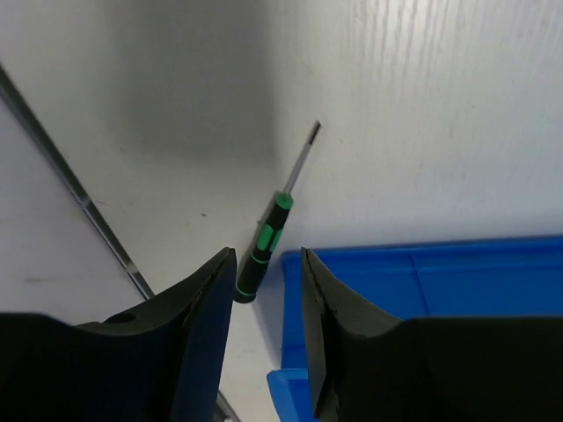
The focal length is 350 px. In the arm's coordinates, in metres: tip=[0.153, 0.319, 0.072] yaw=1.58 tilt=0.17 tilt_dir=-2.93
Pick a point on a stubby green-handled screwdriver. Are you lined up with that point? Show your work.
Stubby green-handled screwdriver: at (255, 267)
Going straight down, the gripper lands at: (274, 178)
Error right in the image ~ -0.013 m
Error up in the image ~ -0.066 m
Image right, in the arm's axes = (cos(yaw), sin(yaw)) = (cos(1.58), sin(1.58)) = (-0.009, 1.000)
Image up, in the arm's axes = (-sin(yaw), cos(yaw)) = (-1.000, -0.009)
Move = error right * image right + error up * image up = -0.013 * (-0.009, 1.000) + (-0.066) * (-1.000, -0.009) = (0.066, -0.012) m
Target = tip + move = (0.153, 0.319) + (0.066, -0.012) = (0.219, 0.307) m
Distance to move = sqrt(0.066**2 + (-0.012)**2) = 0.067 m
Lined up (within 0.02 m)? 0.067 >= 0.02, so no
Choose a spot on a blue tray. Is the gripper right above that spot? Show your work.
Blue tray: at (497, 277)
Going straight down, the gripper lands at: (274, 178)
Error right in the image ~ 0.136 m
Error up in the image ~ -0.050 m
Image right, in the arm's axes = (cos(yaw), sin(yaw)) = (cos(1.58), sin(1.58)) = (-0.009, 1.000)
Image up, in the arm's axes = (-sin(yaw), cos(yaw)) = (-1.000, -0.009)
Move = error right * image right + error up * image up = 0.136 * (-0.009, 1.000) + (-0.050) * (-1.000, -0.009) = (0.049, 0.136) m
Target = tip + move = (0.153, 0.319) + (0.049, 0.136) = (0.202, 0.455) m
Distance to move = sqrt(0.049**2 + 0.136**2) = 0.145 m
Lined up (within 0.02 m)? 0.145 >= 0.02, so no
